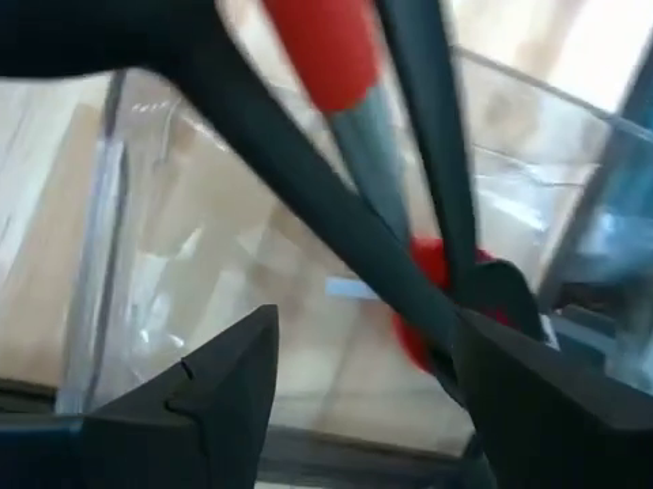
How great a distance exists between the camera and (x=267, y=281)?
0.221m

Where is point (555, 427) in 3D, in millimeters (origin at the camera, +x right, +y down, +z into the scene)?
(35, 28, 66)

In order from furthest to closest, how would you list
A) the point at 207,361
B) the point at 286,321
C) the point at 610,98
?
1. the point at 610,98
2. the point at 286,321
3. the point at 207,361

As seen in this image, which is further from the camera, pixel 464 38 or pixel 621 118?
pixel 621 118

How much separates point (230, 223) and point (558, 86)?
0.219 meters

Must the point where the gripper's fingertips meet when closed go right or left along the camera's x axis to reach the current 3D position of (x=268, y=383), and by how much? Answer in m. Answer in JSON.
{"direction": "left", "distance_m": 0.022}

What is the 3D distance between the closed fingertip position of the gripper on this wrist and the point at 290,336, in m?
0.131

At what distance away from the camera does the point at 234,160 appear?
0.202 meters

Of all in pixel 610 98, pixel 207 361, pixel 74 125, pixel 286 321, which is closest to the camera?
pixel 207 361

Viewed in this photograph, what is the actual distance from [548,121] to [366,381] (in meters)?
0.198

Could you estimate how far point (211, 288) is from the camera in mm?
210

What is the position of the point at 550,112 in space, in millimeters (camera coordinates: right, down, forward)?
(140, -83, 275)

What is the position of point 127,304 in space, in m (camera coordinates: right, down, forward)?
(-0.089, 0.027, 0.195)

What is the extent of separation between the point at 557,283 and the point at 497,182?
10.5cm

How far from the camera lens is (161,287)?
0.656 ft

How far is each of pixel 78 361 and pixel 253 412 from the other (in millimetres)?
148

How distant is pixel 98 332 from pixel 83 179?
67 millimetres

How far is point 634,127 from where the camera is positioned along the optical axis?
1.030ft

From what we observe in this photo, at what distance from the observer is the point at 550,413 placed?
0.220 feet

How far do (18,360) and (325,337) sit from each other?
0.467 feet

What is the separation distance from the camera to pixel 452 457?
0.286 metres

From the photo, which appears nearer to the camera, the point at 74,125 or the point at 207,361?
the point at 207,361

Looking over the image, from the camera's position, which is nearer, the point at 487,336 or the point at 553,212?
the point at 487,336

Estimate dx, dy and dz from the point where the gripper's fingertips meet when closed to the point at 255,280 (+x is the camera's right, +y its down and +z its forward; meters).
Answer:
(-0.045, -0.002, 0.109)

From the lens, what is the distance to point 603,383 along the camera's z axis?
67mm

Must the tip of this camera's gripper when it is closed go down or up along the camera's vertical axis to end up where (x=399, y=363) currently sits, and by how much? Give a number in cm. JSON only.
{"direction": "down", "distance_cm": 5.3}

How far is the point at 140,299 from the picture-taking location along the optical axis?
19.7 cm
